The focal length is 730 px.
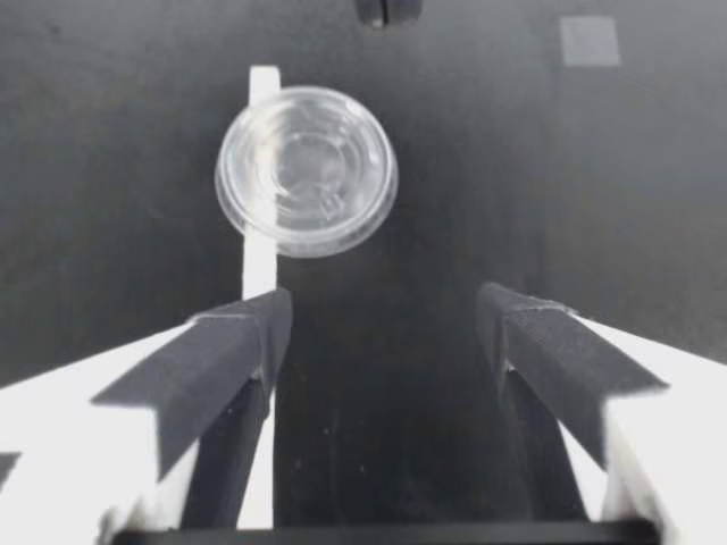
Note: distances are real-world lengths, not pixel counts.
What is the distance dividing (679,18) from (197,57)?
0.158m

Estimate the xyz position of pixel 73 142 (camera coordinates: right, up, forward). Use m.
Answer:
(-0.093, 0.038, 0.216)

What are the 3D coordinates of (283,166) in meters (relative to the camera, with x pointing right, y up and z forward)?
(-0.030, 0.030, 0.210)

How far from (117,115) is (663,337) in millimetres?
175

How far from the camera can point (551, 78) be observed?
23.0 cm

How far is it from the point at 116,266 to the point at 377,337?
0.077 m

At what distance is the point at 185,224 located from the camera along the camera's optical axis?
0.691 feet

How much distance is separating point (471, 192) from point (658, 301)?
6.3cm

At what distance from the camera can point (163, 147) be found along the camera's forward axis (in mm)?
217

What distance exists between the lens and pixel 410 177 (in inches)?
8.59

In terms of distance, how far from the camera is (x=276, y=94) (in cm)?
21.4

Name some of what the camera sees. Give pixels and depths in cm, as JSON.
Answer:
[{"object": "cup", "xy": [306, 172], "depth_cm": 21.0}, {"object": "strip", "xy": [262, 244], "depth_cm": 20.9}]

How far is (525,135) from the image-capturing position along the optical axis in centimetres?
22.4

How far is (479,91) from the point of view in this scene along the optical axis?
228 mm

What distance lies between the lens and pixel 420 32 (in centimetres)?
23.3
